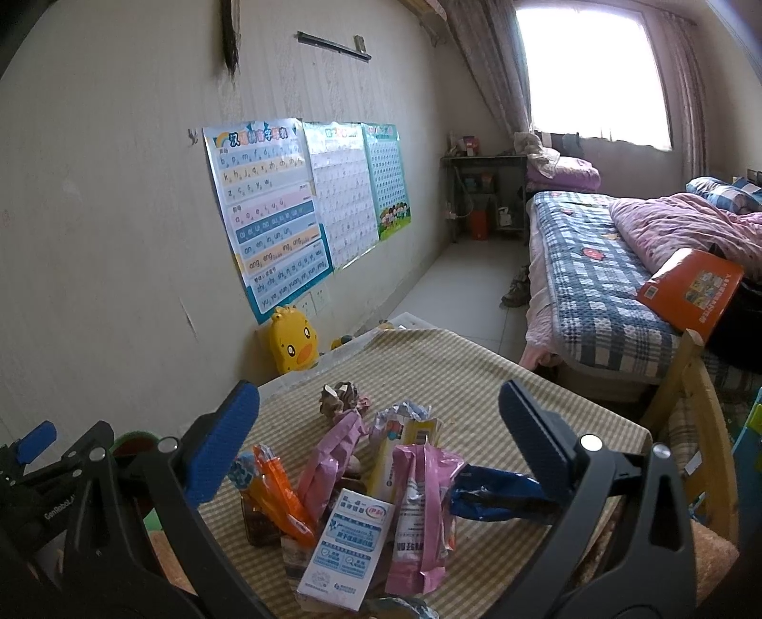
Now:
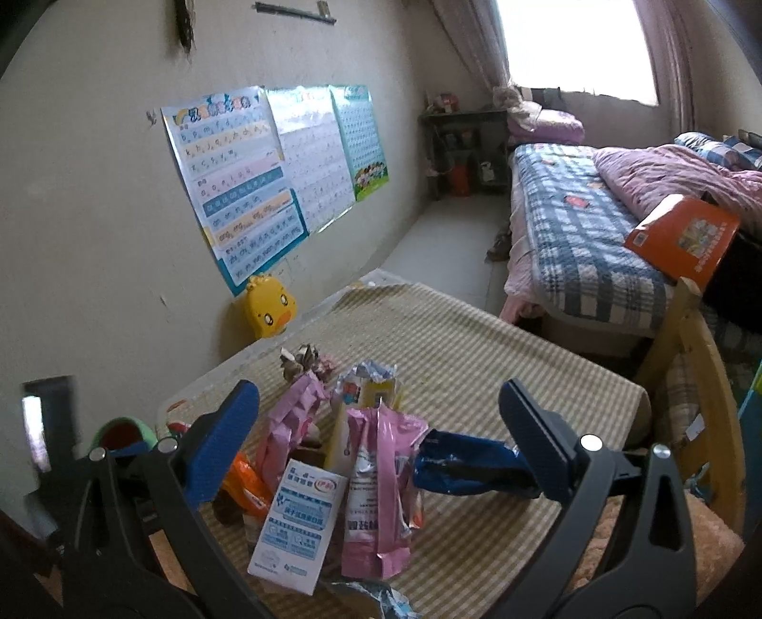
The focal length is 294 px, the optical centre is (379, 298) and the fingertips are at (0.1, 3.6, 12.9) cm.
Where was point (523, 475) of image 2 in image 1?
[545, 504]
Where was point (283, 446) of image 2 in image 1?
[330, 476]
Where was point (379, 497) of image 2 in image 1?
[425, 522]
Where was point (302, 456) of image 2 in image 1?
[348, 486]
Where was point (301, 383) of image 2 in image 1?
[349, 419]
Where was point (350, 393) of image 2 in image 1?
[394, 430]
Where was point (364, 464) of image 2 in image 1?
[413, 493]
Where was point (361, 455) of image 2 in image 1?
[410, 485]
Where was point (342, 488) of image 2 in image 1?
[391, 514]
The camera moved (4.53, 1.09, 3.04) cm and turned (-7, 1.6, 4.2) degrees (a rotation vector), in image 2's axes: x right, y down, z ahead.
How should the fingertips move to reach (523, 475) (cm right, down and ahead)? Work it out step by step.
In image 1: (545, 504)
Lens distortion: too large to triangulate
Estimated depth ≈ 18.6 cm
Right of the camera ≈ 11.8 cm
Down from the camera ≈ 14.4 cm
From the fingertips = (right, down, depth) − fingertips = (11.8, 14.4, 18.6) − (0.1, 3.6, 12.9) = (11.7, 10.8, 5.7) cm
Between the fingers? no
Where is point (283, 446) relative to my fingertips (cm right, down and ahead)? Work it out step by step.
In image 1: (330, 476)
Lens distortion: too large to triangulate
Estimated depth ≈ 23.9 cm
Right of the camera ≈ -8.9 cm
Down from the camera ≈ 13.8 cm
From the fingertips = (right, down, depth) − fingertips = (-8.9, 13.8, 23.9) − (0.1, 3.6, 12.9) = (-9.0, 10.2, 11.0) cm
Between the fingers? no
